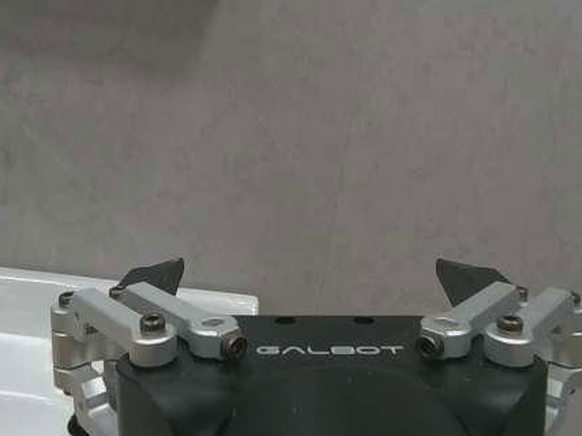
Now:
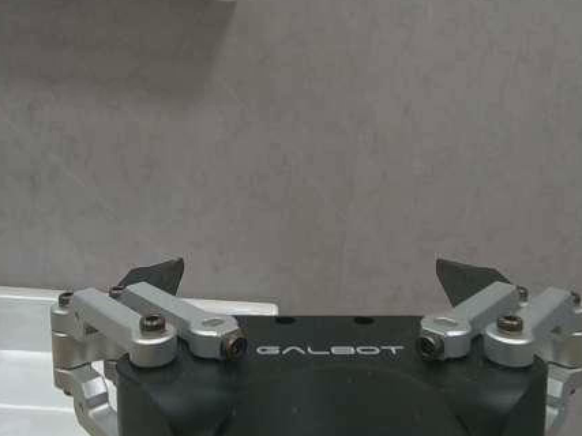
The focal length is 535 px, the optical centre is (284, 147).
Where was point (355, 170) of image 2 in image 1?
[346, 161]
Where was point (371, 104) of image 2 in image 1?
[366, 91]
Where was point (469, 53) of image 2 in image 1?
[473, 43]
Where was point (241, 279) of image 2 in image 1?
[222, 269]
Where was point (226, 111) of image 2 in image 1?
[214, 91]
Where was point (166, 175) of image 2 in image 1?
[148, 155]
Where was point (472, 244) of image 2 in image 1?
[466, 244]
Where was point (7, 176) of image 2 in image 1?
out of view
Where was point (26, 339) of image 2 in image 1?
out of view
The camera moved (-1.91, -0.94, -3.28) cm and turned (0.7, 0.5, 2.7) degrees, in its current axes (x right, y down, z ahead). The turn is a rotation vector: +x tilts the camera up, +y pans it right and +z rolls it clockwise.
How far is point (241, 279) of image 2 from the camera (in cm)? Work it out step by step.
In image 1: (222, 269)
Lens distortion: small
Corrected for the turn = (222, 269) rotated by (-0.7, -0.5, -2.7) degrees = (223, 279)
Parallax in x = 223 - 241 = -18 px
Pixels from centre = 223 - 284 = -61 px
Depth = (focal length * move right - pixels from centre * move ahead) / parallax = (535 * (-1.91) - (-61) * (-3.28)) / (-18) = (-1021.85 - 200.08) / (-18) = -1221.93 / (-18) = 67.9 cm
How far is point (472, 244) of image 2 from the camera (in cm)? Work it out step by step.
In image 1: (466, 244)
Lens distortion: small
Corrected for the turn = (466, 244) rotated by (-0.7, -0.5, -2.7) degrees = (466, 242)
Parallax in x = 466 - 472 = -6 px, too small to triangulate
Depth by eye ≈ 72.0 cm
